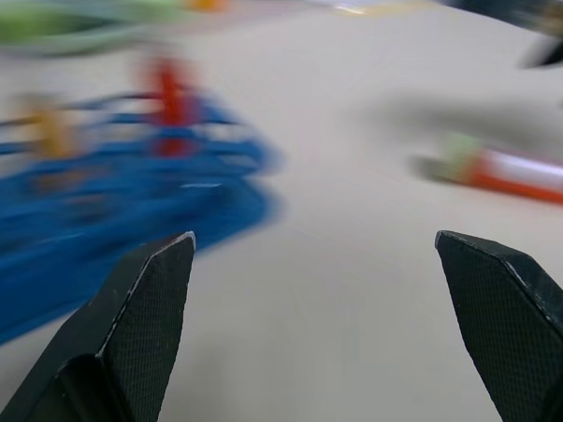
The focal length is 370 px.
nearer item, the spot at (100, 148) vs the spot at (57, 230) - the spot at (57, 230)
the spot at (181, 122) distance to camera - 9.3 in
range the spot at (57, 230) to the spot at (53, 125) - 2.7 in
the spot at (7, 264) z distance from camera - 6.1 in
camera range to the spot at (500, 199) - 10.4 in
